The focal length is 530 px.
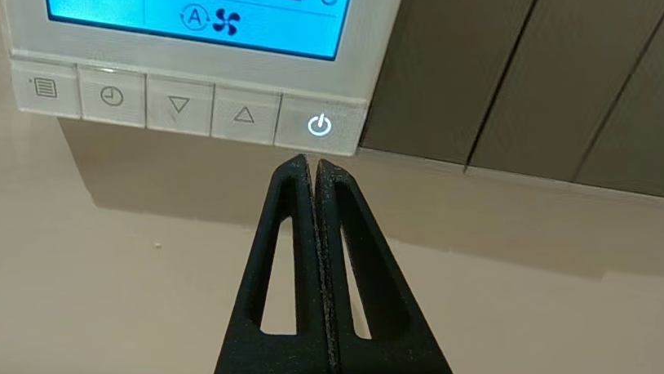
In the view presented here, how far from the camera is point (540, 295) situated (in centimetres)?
20.2

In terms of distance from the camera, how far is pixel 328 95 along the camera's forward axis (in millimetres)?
125

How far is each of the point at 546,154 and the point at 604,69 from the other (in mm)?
24

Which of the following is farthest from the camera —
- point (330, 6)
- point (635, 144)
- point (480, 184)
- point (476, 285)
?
point (476, 285)

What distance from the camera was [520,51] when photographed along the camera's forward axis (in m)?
0.125

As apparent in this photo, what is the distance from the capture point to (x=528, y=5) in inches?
4.70

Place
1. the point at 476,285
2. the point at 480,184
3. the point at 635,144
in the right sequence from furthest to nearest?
the point at 476,285, the point at 480,184, the point at 635,144

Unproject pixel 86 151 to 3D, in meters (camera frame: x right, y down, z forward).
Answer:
(-0.073, -0.011, 0.151)

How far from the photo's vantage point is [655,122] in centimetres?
13.8

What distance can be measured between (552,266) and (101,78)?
15.8 centimetres

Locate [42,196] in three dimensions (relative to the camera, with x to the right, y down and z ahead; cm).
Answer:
(-9.3, 0.3, 16.0)

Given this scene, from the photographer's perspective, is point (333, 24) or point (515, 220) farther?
point (515, 220)

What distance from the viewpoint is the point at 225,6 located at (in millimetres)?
112

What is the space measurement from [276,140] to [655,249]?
13.8cm

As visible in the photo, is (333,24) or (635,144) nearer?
(333,24)

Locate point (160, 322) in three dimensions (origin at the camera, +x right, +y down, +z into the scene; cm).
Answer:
(-6.8, 5.4, 20.3)

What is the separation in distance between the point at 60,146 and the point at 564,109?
137 millimetres

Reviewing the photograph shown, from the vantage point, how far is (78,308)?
19.6 centimetres

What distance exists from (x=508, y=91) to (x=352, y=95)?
1.45 inches

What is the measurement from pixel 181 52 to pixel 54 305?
132 mm

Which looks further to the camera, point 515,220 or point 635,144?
point 515,220

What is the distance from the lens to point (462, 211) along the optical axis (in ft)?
0.571

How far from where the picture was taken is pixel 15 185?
15.7cm
